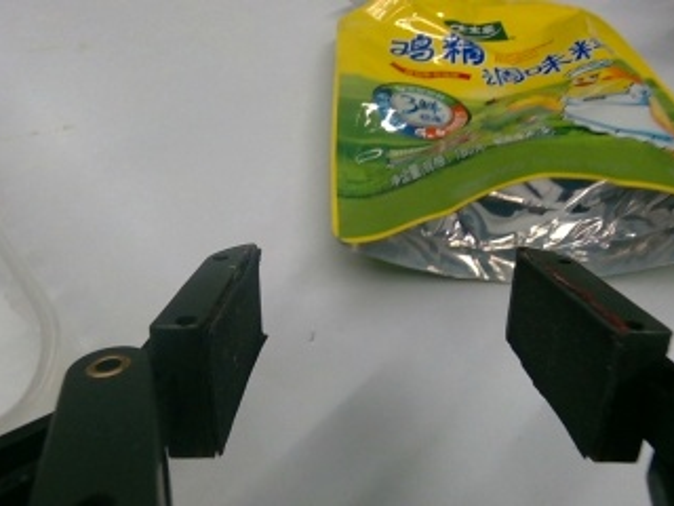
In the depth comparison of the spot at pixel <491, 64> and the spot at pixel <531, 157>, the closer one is the spot at pixel <531, 157>.
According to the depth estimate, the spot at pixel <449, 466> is 12.2 cm from the camera.
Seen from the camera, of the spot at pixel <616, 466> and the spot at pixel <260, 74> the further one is the spot at pixel <260, 74>.
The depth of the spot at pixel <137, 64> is 23.9 cm.
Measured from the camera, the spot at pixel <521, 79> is 21.1 cm away.
